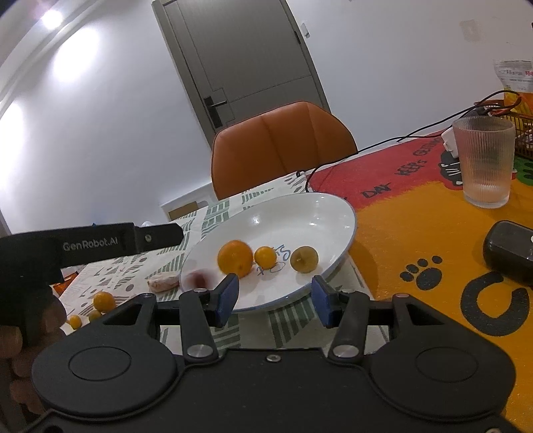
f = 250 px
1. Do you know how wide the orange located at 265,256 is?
0.026m
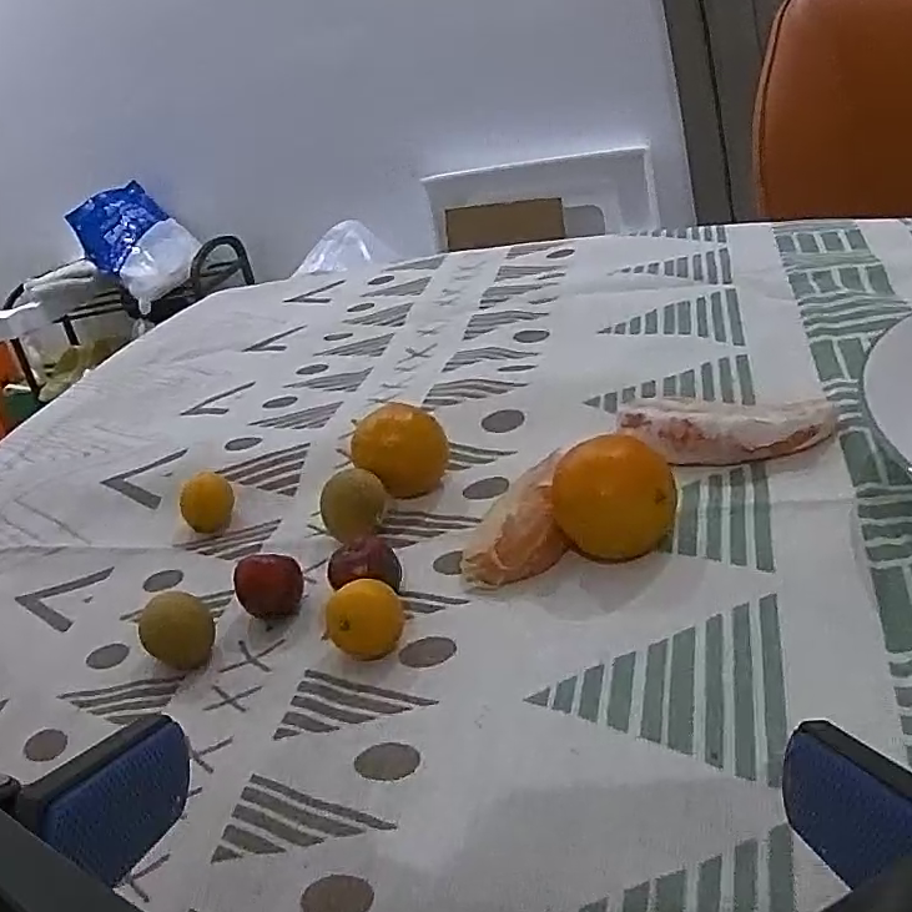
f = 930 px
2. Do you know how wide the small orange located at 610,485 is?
0.041m
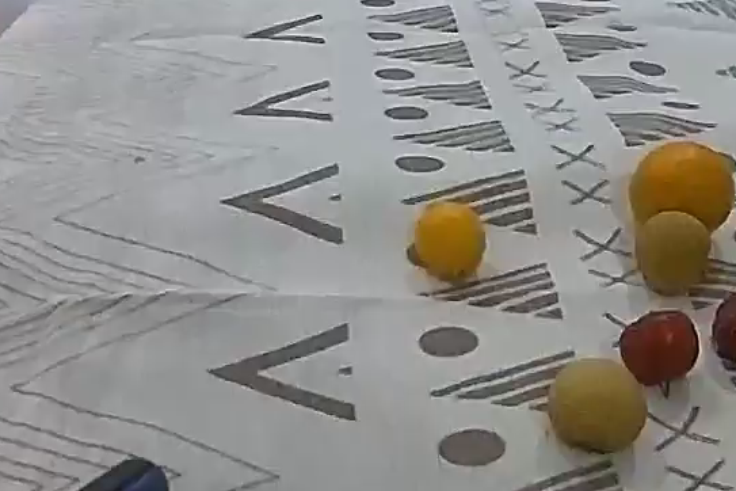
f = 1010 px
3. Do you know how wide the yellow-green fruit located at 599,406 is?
0.028m
